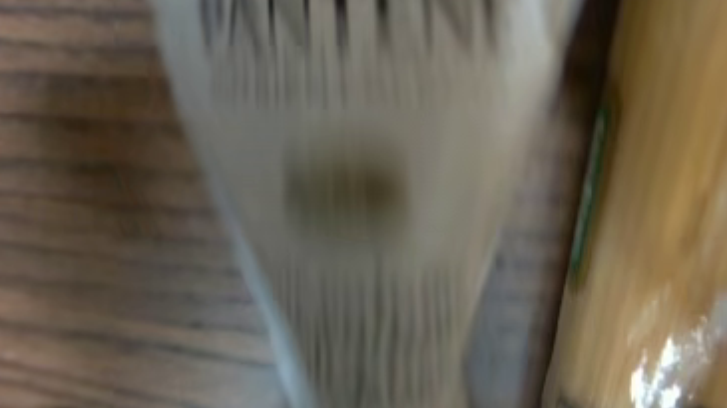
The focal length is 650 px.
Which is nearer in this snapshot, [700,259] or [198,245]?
[700,259]

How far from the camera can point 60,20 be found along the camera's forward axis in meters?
0.105

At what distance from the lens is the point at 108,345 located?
5.09 inches

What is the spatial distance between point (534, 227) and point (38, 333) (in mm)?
99

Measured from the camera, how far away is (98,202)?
0.117 m

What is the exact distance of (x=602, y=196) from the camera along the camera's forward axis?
91 mm

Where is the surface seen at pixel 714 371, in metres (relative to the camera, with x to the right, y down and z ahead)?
(0.048, 0.023, 0.087)

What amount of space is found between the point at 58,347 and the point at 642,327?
109mm

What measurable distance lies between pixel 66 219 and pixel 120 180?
14mm

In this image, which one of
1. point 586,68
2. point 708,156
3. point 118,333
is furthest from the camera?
point 118,333

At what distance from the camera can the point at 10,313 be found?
0.418 ft

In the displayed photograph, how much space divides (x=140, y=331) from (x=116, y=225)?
0.075 feet

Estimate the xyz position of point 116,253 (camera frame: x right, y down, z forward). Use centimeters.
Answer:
(-4.6, 0.9, 12.1)

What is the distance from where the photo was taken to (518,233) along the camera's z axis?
0.380 feet

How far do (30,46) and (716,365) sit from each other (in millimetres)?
115

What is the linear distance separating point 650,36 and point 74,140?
92mm

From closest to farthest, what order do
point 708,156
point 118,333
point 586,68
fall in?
point 708,156
point 586,68
point 118,333

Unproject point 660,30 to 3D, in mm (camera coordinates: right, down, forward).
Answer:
(36, -21, 78)

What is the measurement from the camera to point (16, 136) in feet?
0.371

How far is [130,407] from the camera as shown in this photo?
135 millimetres

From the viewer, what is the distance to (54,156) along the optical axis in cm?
11.4

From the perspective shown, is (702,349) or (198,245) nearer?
(702,349)

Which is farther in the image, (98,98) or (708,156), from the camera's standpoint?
(98,98)
